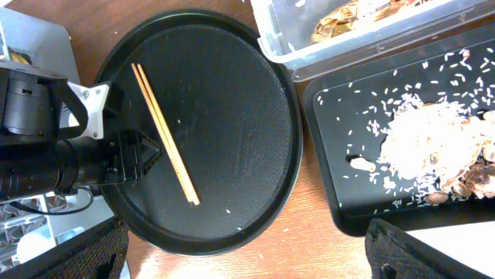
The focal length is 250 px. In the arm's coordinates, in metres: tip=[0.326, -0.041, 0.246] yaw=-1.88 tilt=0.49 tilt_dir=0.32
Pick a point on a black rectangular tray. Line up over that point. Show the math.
Black rectangular tray: pixel (356, 197)
Where the gripper would land: (301, 160)
Gap right in the picture ≈ 0.069 m
Gap up in the picture ≈ -0.046 m
Picture right, in the arm's axes = (cos(yaw), sin(yaw)) = (cos(-1.88), sin(-1.88)) = (-0.304, -0.953)
Picture up, in the arm's axes = (-sin(yaw), cos(yaw)) = (0.953, -0.304)
Move = gap right * picture right + gap up * picture up = 0.069 * (-0.304, -0.953) + (-0.046) * (0.953, -0.304) = (-0.065, -0.052) m
Target = tip + move = (0.326, -0.041) + (-0.065, -0.052) = (0.261, -0.093) m
Distance to move = sqrt((-0.065)^2 + (-0.052)^2) = 0.083 m
Lined up already (within 0.02 m)? 0.083 >= 0.02, so no
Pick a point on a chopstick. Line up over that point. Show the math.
Chopstick: pixel (157, 115)
Where the gripper would land: (301, 160)
Gap right in the picture ≈ -0.226 m
Gap up in the picture ≈ 0.060 m
Picture right, in the arm's axes = (cos(yaw), sin(yaw)) = (cos(-1.88), sin(-1.88)) = (-0.304, -0.953)
Picture up, in the arm's axes = (-sin(yaw), cos(yaw)) = (0.953, -0.304)
Move = gap right * picture right + gap up * picture up = -0.226 * (-0.304, -0.953) + 0.060 * (0.953, -0.304) = (0.126, 0.197) m
Target = tip + move = (0.326, -0.041) + (0.126, 0.197) = (0.452, 0.156) m
Distance to move = sqrt(0.126^2 + 0.197^2) = 0.234 m
Lined up already (within 0.02 m)? 0.234 >= 0.02, so no
